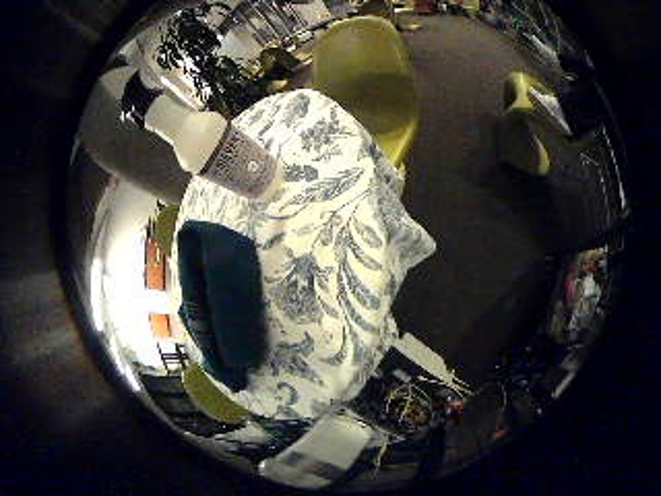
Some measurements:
Where in the image can you see a yellow-green moulded chair?
(372,77)

What's the depth of pixel (217,122) in this frame?
12.9 cm or so.

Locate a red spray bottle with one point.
I don't see a red spray bottle.

